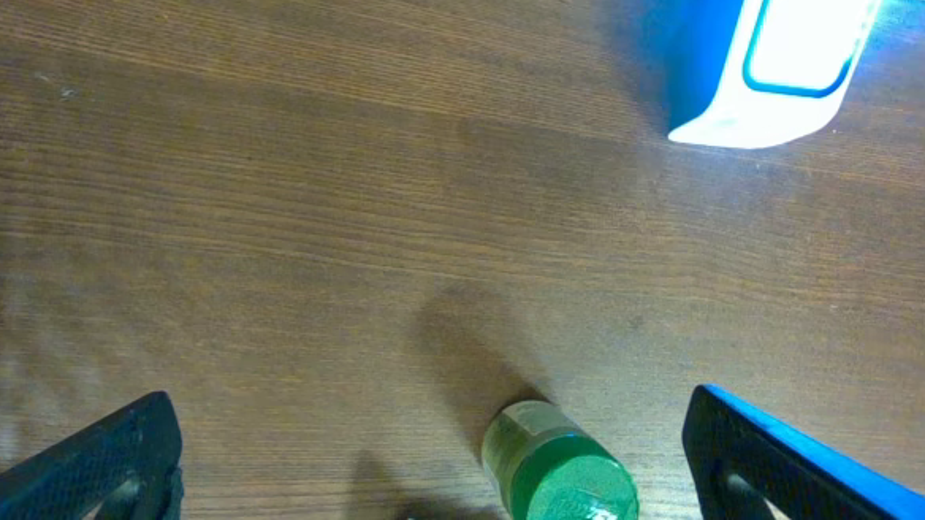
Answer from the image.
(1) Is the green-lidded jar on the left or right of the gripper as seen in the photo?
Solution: right
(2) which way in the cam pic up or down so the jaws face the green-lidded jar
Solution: down
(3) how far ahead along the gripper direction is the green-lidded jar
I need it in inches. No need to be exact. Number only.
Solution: 5
